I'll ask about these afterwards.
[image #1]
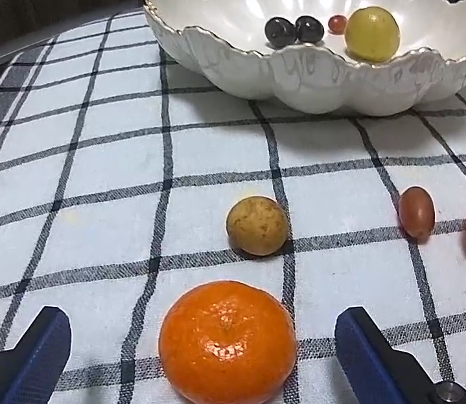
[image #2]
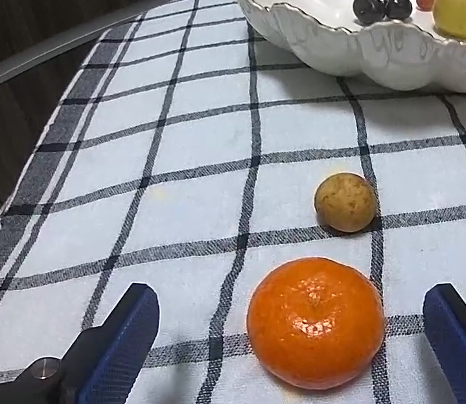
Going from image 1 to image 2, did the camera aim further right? No.
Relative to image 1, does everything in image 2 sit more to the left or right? Right.
